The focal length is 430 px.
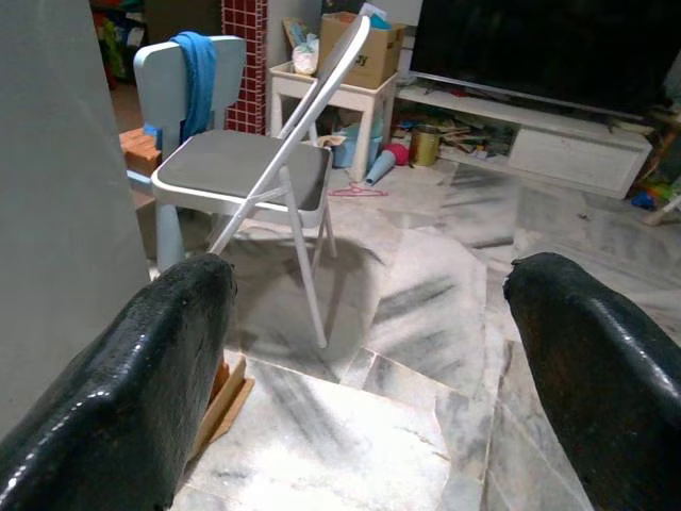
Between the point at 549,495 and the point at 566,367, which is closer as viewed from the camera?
the point at 566,367

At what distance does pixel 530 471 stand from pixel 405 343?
1.281 feet

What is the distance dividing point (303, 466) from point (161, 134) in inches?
34.17

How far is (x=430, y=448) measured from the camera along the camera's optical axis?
0.904 meters

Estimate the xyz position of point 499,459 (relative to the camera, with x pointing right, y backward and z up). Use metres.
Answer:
(0.333, -0.900, -0.436)

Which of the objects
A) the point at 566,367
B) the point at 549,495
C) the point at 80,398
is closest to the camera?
the point at 80,398

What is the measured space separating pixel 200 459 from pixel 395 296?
67.1 cm

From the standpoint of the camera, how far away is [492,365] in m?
1.097

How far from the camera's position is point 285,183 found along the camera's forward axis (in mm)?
832

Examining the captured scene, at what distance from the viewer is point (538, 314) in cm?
8.6

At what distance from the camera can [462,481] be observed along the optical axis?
2.812ft

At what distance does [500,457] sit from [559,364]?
96.9cm

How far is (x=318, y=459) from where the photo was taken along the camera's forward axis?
33.98 inches

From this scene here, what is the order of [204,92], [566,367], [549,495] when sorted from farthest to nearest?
[204,92]
[549,495]
[566,367]

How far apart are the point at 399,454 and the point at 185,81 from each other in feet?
3.197

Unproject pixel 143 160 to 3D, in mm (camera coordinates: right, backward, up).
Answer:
(-525, -1145, 241)

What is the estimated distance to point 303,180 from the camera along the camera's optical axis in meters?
0.975

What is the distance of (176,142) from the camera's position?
112.5 centimetres

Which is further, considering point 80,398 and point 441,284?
point 441,284

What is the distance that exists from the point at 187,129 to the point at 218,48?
218mm

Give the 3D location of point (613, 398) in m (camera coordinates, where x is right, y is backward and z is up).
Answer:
(0.042, -0.066, -0.023)

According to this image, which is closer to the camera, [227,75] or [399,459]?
[399,459]

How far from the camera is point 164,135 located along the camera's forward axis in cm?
108.5
